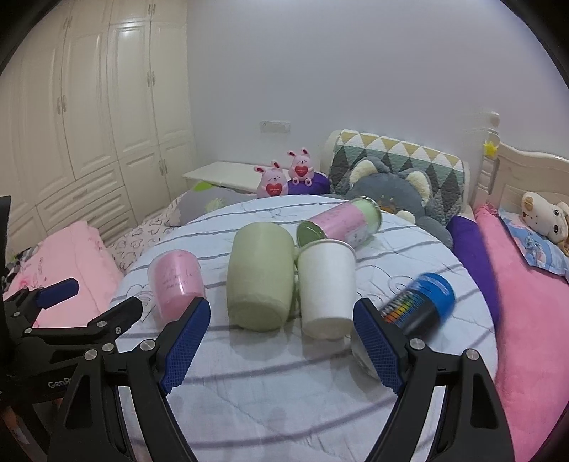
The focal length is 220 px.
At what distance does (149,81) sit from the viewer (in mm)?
1139

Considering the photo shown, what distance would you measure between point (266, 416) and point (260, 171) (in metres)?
0.708

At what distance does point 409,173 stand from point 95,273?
1268mm

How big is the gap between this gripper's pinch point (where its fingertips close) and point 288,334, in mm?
100

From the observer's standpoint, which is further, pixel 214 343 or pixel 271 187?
pixel 271 187

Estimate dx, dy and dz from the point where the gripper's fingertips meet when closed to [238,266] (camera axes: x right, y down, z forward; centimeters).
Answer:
(-4.4, -1.3, 8.6)

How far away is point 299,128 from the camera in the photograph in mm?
1195

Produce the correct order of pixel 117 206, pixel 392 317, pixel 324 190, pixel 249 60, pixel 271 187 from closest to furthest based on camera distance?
pixel 392 317, pixel 271 187, pixel 324 190, pixel 249 60, pixel 117 206

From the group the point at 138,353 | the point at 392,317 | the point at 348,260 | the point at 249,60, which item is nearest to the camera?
the point at 138,353

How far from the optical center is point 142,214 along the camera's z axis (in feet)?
5.205

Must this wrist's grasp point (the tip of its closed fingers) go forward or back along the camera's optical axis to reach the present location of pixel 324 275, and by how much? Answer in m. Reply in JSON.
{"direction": "forward", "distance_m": 0.075}

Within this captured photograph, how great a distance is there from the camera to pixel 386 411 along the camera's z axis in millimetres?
130

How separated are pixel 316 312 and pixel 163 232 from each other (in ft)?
4.005

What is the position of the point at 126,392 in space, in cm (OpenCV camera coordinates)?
(-15.4, 14.9, 13.7)

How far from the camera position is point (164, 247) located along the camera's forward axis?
13.35 inches

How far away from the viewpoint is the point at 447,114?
0.676 metres

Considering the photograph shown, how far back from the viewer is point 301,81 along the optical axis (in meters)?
1.008

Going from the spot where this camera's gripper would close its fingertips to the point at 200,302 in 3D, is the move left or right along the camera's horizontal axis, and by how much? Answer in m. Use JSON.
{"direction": "left", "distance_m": 0.043}

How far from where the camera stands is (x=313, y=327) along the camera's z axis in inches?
7.43

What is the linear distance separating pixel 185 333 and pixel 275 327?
138 mm

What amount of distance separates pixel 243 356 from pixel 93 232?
3.952 ft

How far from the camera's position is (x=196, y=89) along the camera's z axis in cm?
142.7

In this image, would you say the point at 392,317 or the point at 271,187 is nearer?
the point at 392,317

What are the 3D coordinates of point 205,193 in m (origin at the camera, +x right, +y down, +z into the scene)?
(-0.436, -0.280, 1.180)

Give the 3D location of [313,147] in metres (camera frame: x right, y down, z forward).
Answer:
(0.191, -0.569, 1.215)

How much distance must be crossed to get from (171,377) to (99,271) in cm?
81.2

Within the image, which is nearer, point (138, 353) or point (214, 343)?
point (138, 353)
